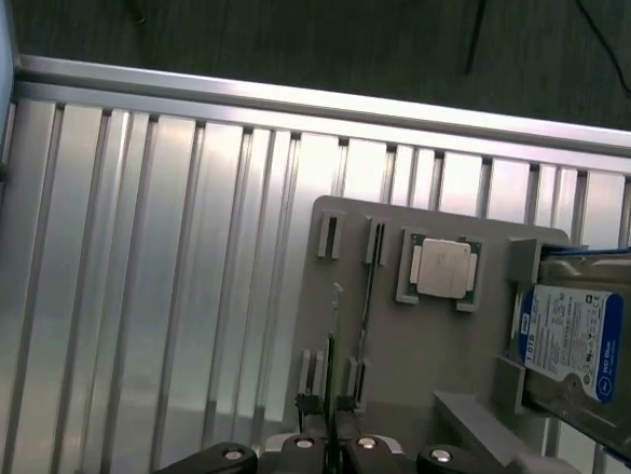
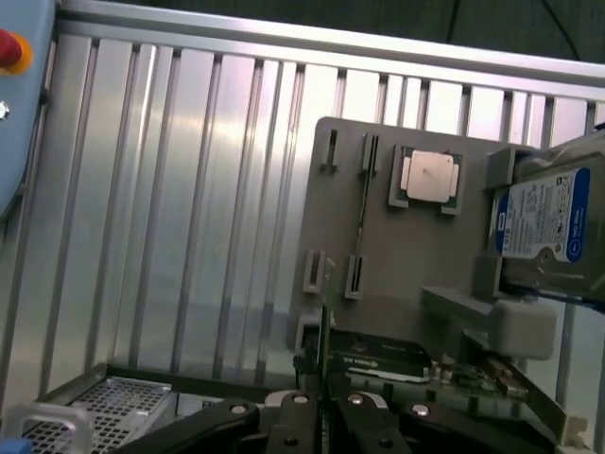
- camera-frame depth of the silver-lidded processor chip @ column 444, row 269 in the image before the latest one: 0.325 m.
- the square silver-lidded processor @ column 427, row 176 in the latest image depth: 0.325 m.
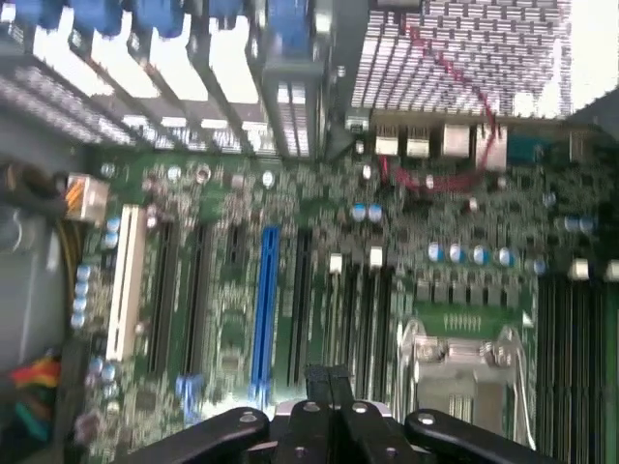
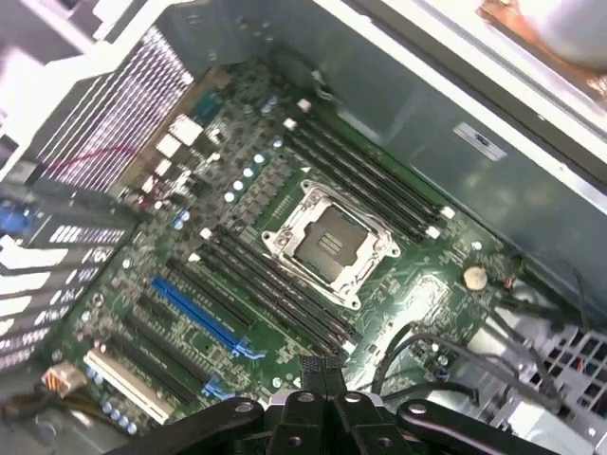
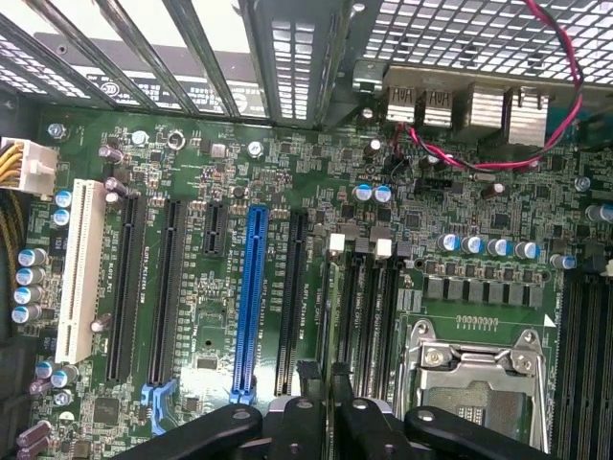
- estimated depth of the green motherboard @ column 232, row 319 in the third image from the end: 0.226 m.
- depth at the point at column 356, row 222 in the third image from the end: 0.230 m.
